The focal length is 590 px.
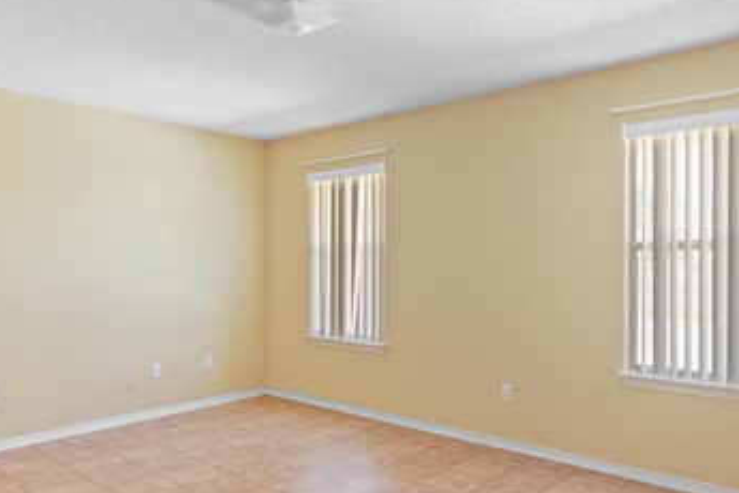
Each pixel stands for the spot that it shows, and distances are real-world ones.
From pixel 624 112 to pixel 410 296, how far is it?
2099mm

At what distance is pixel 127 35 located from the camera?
10.5 feet

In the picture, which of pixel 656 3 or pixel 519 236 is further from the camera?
pixel 519 236

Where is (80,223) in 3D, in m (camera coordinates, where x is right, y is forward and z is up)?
(-2.25, 4.62, 0.17)

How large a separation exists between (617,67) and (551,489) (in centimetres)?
259

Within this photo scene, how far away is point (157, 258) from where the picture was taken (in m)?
5.11

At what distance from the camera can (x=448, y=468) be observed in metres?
3.81

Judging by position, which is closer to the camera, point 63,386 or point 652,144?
point 652,144

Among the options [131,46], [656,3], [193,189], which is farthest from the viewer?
[193,189]

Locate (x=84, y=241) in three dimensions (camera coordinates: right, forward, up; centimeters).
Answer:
(-223, 464, 4)

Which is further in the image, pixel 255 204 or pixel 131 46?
pixel 255 204

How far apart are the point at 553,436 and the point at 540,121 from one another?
213cm

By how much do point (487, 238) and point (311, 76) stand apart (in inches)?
66.5

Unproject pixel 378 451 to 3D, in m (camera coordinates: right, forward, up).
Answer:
(0.06, 4.17, -1.44)

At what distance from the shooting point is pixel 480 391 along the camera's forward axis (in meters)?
4.35

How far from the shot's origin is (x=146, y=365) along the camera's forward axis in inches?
197

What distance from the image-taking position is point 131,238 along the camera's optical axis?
4.94 m

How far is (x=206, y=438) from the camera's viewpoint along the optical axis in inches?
175

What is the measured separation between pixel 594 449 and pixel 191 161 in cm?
401

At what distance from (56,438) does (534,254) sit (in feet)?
12.3

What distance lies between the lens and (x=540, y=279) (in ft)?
13.3

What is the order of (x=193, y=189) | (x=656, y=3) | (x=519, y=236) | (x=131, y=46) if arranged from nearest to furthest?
(x=656, y=3) < (x=131, y=46) < (x=519, y=236) < (x=193, y=189)

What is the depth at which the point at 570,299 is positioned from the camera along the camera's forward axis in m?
3.89
